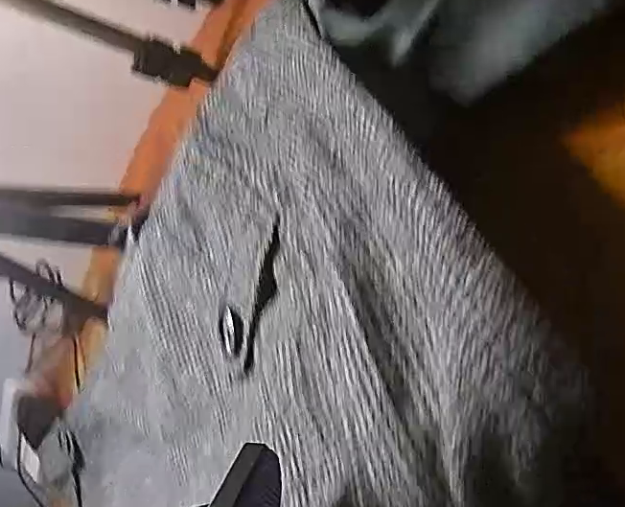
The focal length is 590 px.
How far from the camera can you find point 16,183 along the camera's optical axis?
1.622 feet

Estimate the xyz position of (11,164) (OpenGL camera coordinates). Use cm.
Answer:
(-27.4, 8.4, -48.0)

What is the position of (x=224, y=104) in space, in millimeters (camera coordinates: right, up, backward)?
(-35, 58, -225)

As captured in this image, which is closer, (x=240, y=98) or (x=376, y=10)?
(x=376, y=10)

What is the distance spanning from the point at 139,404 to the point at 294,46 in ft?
0.624

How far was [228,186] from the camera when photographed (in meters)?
0.214

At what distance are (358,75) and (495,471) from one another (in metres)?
0.106

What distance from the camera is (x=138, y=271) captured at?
0.940 ft

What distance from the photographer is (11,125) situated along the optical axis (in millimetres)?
453

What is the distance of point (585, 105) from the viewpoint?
12.7cm

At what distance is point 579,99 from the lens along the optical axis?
0.129 meters

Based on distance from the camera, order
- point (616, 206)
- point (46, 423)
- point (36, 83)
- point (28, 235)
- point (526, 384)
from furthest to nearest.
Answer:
1. point (46, 423)
2. point (36, 83)
3. point (28, 235)
4. point (616, 206)
5. point (526, 384)

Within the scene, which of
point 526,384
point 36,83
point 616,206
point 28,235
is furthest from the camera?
point 36,83

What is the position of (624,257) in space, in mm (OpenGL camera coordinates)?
(65, 0, -112)

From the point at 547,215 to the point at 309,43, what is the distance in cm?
9.0

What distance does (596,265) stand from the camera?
118 mm

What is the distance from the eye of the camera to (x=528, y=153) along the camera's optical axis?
140mm

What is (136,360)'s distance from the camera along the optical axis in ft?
0.932

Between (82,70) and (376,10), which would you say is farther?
(82,70)

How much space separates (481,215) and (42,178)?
462mm

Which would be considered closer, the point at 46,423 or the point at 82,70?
the point at 82,70

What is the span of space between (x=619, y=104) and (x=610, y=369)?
0.198 ft

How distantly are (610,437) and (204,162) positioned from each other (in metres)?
0.181
